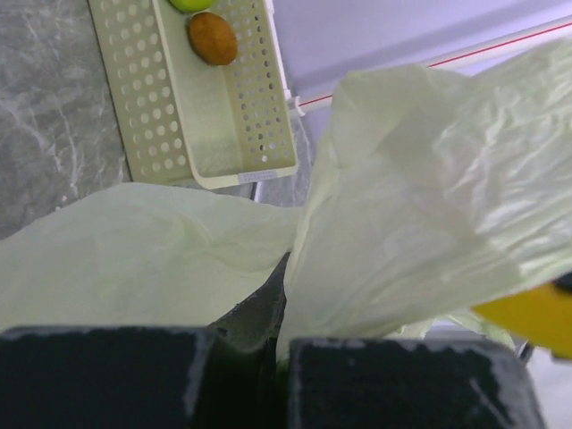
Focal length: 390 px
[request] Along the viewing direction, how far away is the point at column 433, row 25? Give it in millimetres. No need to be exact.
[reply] Seen from the camera, the point at column 433, row 25 lies at a depth of 645 mm.
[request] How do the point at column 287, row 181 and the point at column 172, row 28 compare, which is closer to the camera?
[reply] Weighing the point at column 287, row 181 against the point at column 172, row 28 for camera distance, the nearer is the point at column 172, row 28.
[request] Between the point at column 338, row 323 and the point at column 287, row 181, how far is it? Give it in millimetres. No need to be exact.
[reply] The estimated distance from the point at column 338, row 323 to the point at column 287, row 181 is 592 mm.
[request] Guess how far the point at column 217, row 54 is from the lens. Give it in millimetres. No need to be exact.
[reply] The photo places the point at column 217, row 54 at a depth of 482 mm.
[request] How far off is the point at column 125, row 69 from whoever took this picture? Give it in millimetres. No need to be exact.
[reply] The photo places the point at column 125, row 69 at a depth of 357 mm.
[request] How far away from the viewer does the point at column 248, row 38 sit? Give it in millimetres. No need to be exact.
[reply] Along the camera's viewing axis, the point at column 248, row 38 is 512 mm out.
